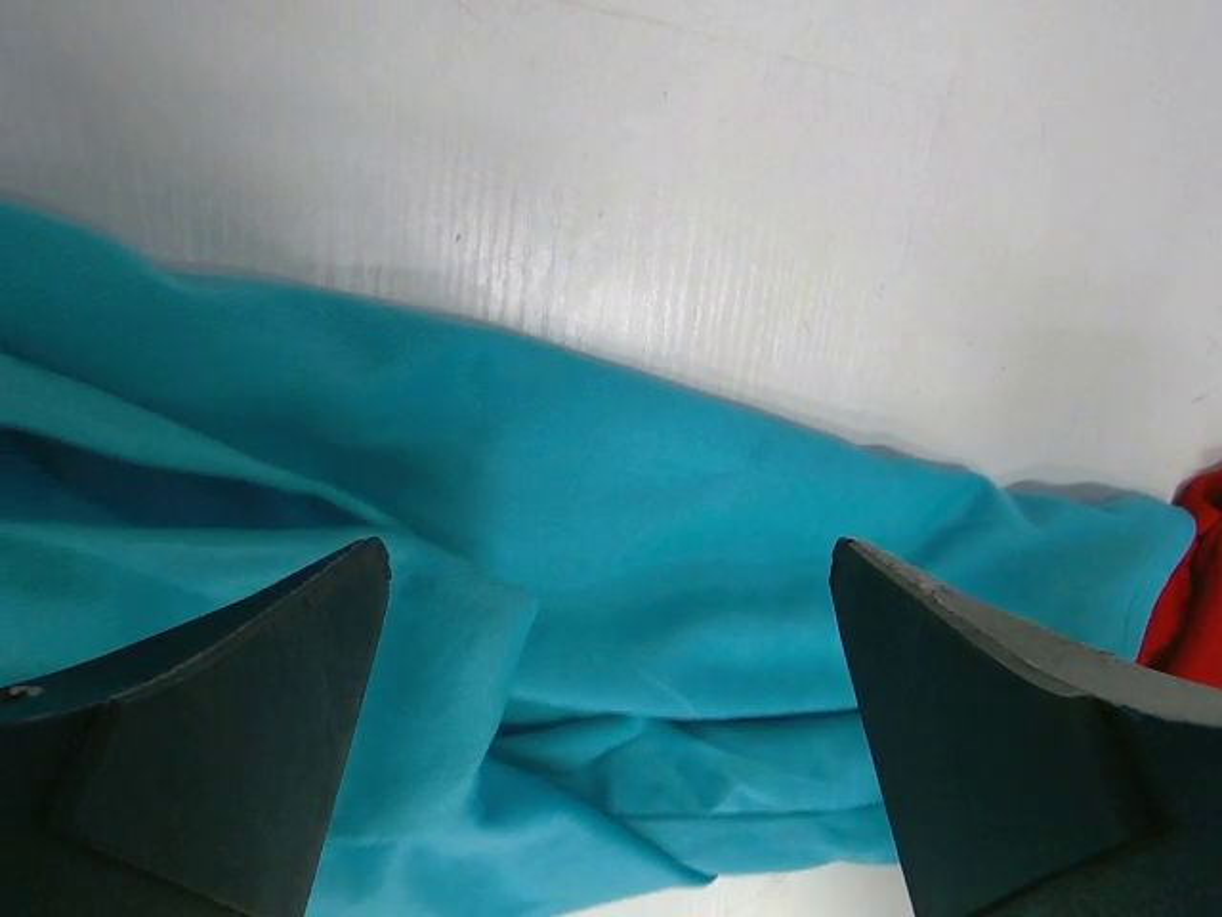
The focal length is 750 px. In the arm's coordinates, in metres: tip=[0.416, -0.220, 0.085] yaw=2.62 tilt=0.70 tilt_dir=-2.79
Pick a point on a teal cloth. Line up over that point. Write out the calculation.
Teal cloth: pixel (680, 530)
Spot straight below the gripper: (504, 464)
Error right in the image ≈ 0.057 m
Error up in the image ≈ -0.032 m
Image right, in the arm's axes = (cos(yaw), sin(yaw)) = (cos(2.62), sin(2.62)) = (-0.867, 0.498)
Image up, in the arm's axes = (-sin(yaw), cos(yaw)) = (-0.498, -0.867)
Move = error right * image right + error up * image up = 0.057 * (-0.867, 0.498) + (-0.032) * (-0.498, -0.867) = (-0.033, 0.056) m
Goal = tip + move = (0.416, -0.220) + (-0.033, 0.056) = (0.383, -0.164) m
Length of the move = sqrt((-0.033)^2 + 0.056^2) = 0.065 m
Lined up before the move (within 0.02 m)? 0.065 >= 0.02, so no
